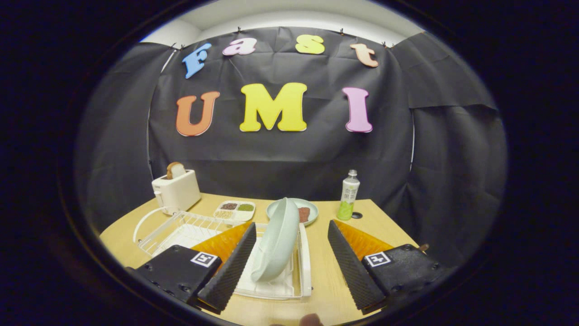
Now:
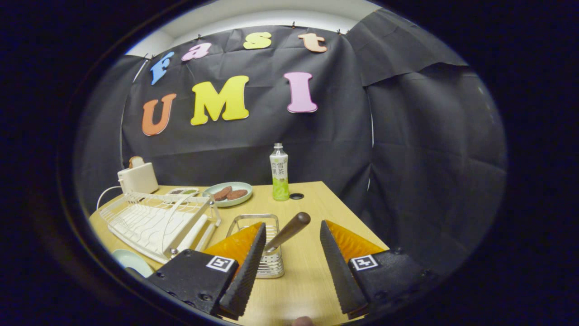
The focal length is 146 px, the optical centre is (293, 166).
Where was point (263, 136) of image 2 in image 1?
[320, 153]
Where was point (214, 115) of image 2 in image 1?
[268, 123]
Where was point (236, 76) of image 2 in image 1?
[293, 82]
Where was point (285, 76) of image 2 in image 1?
[343, 90]
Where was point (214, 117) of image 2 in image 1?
[268, 126]
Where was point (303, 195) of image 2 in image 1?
[361, 215]
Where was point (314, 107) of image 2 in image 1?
[369, 128]
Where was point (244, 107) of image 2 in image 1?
[301, 119]
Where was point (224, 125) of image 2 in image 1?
[278, 135]
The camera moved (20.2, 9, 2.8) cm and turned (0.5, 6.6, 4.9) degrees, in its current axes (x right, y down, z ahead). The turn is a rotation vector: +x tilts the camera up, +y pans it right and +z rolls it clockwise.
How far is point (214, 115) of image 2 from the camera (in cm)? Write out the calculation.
Same point in image 1: (268, 123)
Lens distortion: too large to triangulate
Depth: about 65.8 cm
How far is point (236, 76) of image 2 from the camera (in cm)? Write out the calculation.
Same point in image 1: (293, 82)
Lens distortion: too large to triangulate
Depth: about 63.1 cm
